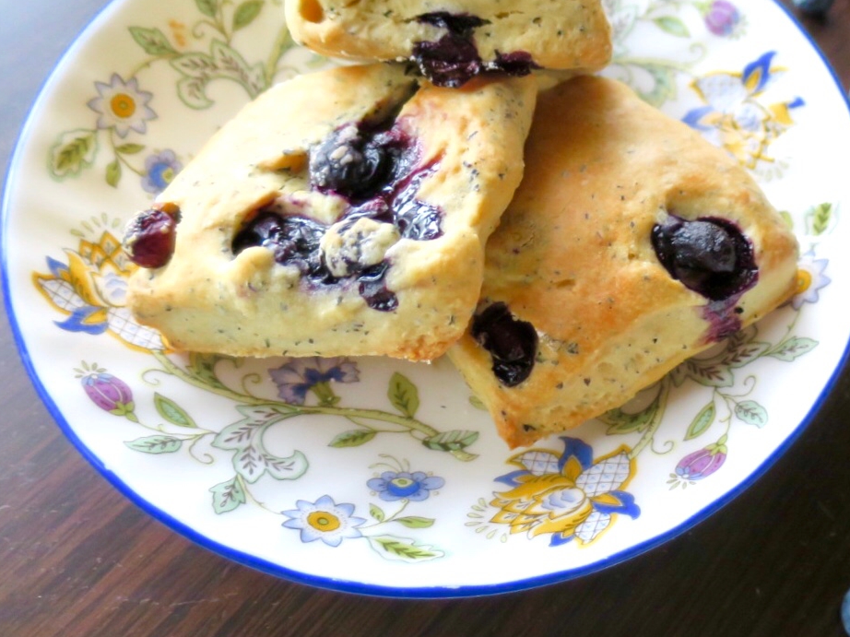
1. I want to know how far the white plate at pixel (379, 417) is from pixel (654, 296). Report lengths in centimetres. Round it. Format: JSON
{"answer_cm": 6}
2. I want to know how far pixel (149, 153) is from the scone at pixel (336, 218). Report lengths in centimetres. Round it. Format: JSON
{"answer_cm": 6}
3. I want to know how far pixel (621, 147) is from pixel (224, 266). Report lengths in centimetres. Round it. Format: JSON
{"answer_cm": 8}
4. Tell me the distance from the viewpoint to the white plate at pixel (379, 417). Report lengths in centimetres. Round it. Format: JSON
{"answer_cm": 28}
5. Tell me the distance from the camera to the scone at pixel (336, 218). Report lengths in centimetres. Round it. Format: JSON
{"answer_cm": 27}
